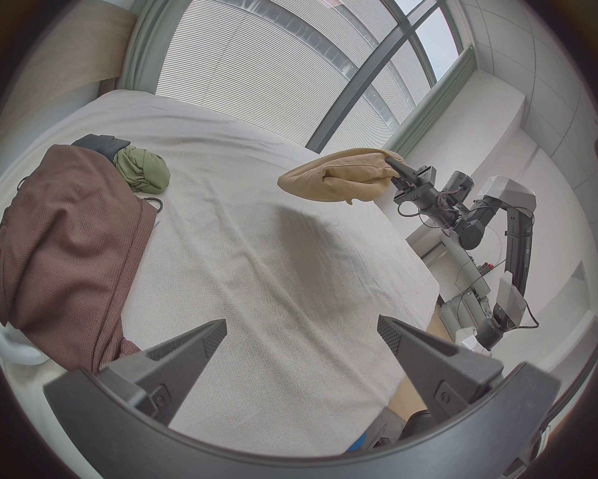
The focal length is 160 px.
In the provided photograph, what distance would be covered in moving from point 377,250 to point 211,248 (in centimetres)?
56.7

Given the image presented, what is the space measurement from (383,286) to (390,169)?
0.34 meters

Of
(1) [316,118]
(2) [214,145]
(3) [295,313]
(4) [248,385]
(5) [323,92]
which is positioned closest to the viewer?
(4) [248,385]

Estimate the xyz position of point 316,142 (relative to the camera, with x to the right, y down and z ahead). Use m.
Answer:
(0.158, -0.910, 1.361)

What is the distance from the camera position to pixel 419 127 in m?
1.38

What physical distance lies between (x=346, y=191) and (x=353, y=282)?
0.24 metres

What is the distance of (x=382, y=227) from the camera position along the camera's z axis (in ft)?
2.85

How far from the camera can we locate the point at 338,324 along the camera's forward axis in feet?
0.90

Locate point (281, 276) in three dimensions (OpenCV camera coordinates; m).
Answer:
(-0.032, 0.064, 0.281)

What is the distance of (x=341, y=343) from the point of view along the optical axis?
24.8 centimetres

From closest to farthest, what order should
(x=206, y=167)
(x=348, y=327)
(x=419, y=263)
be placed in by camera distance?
1. (x=348, y=327)
2. (x=206, y=167)
3. (x=419, y=263)

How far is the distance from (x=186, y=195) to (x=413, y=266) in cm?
101.2

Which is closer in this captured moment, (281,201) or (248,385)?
(248,385)

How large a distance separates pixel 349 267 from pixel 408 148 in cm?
203.3

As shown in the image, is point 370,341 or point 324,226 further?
point 324,226

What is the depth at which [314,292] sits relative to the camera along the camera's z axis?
11.73 inches

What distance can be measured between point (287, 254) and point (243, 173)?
276 mm

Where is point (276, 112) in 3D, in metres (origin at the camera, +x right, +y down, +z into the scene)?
(-0.184, -1.011, 1.068)

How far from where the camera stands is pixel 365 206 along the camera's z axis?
3.164 feet

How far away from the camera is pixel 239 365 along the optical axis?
0.15m

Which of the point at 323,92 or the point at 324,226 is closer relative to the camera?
the point at 324,226

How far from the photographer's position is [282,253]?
12.49 inches

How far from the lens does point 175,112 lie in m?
0.48
